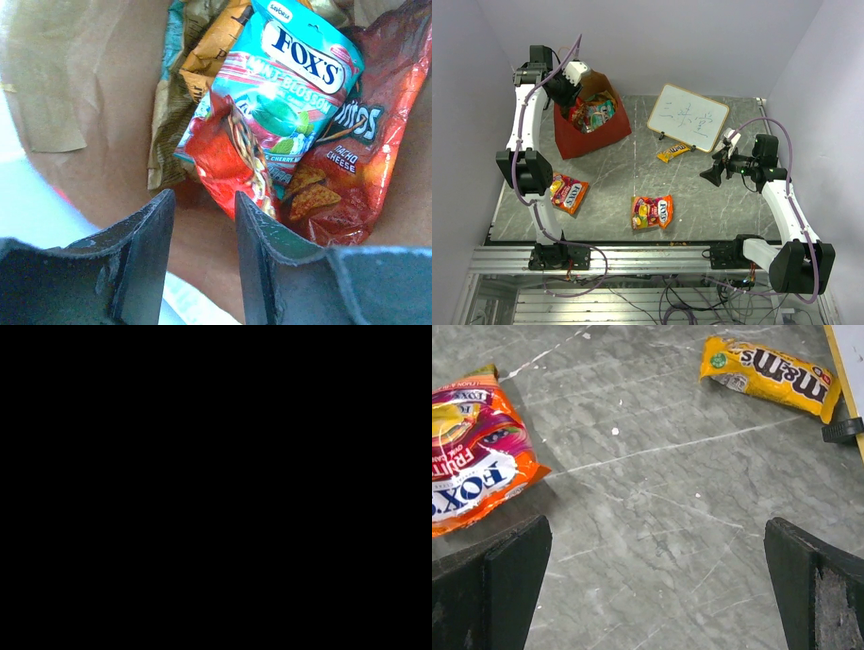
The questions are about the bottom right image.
between the spot at (655, 337) and the spot at (503, 481) which is further from camera The spot at (655, 337).
between the spot at (503, 350) and the flat yellow candy pack near (770, 375) which is further from camera The spot at (503, 350).
between the spot at (576, 528) and the spot at (448, 350) which is further from camera The spot at (448, 350).
In this picture, how far from the camera is the spot at (434, 486), in inches? 12.1 inches.
